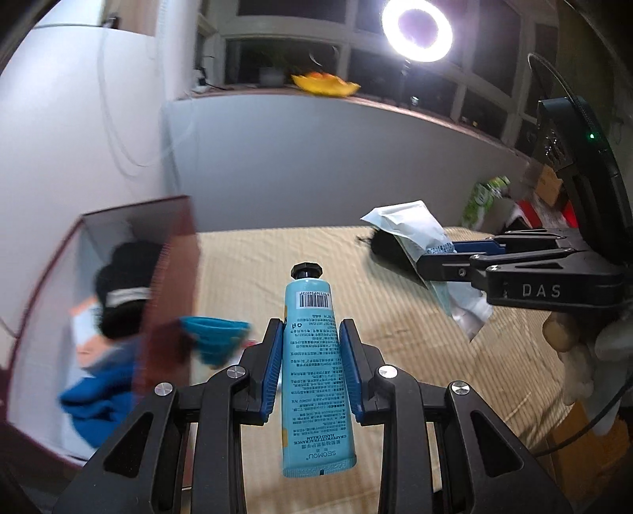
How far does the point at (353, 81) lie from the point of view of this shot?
108.2 centimetres.
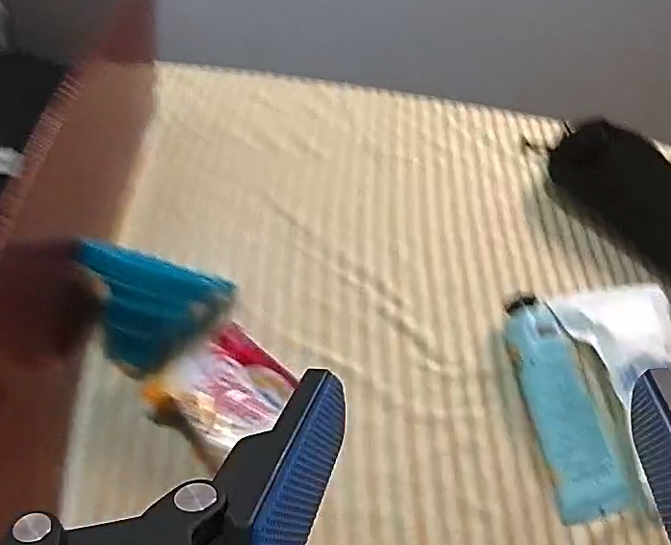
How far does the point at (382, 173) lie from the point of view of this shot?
34.6 centimetres.
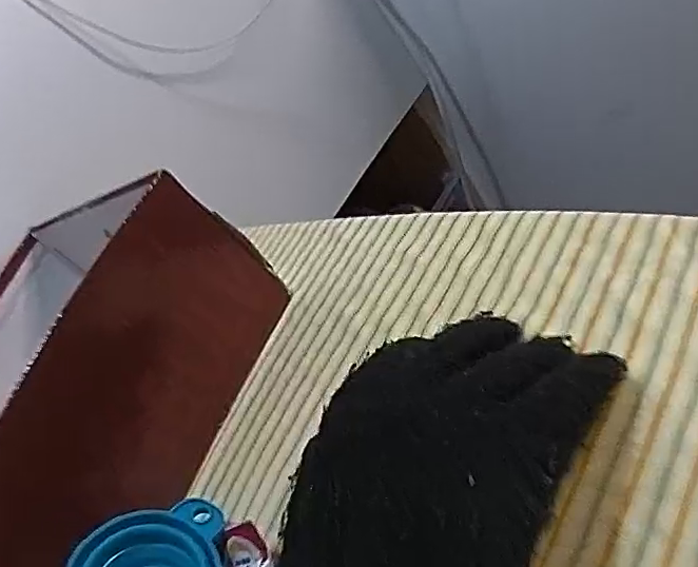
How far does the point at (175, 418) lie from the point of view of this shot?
29.5 centimetres.
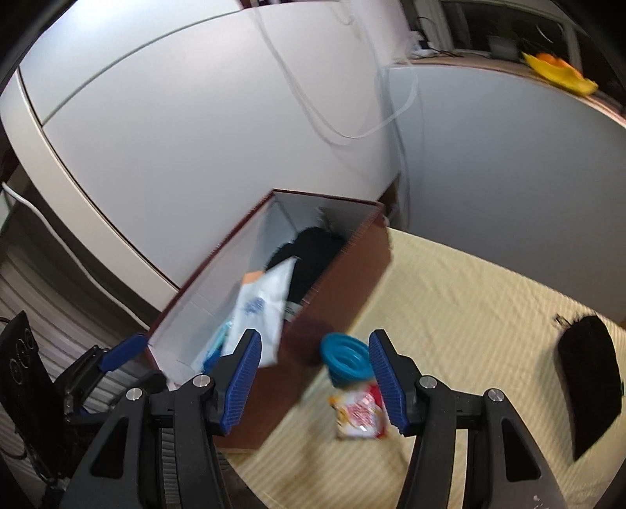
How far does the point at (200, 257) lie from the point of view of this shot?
31.2 centimetres.
